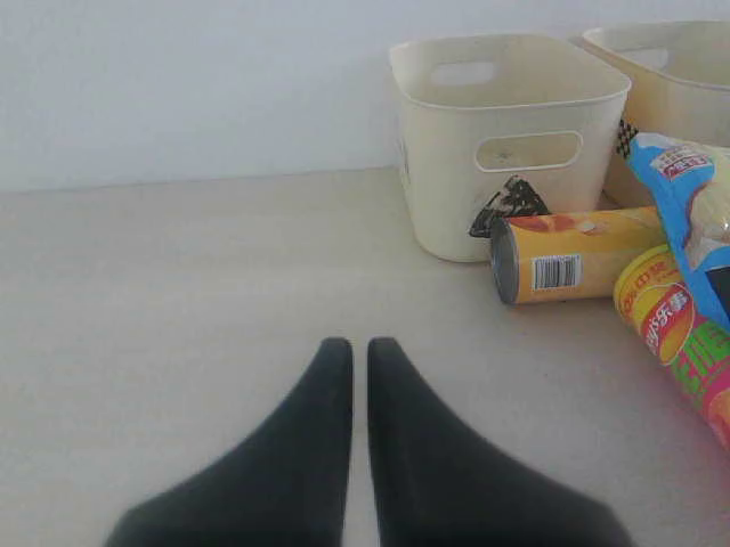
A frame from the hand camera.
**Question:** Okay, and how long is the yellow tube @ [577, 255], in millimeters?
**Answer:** My estimate is 114 mm.

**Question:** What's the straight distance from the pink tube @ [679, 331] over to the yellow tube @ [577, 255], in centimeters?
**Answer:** Best guess: 9.4 cm.

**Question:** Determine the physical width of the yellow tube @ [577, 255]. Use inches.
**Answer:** That'd be about 2.5 in.

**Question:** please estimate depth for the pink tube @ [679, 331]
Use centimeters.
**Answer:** The camera is 32.5 cm from the pink tube @ [679, 331].

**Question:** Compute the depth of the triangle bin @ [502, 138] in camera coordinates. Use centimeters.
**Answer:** It's roughly 42.3 cm from the lens.

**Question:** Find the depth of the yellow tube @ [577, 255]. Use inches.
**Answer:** The yellow tube @ [577, 255] sits about 15.9 in away.

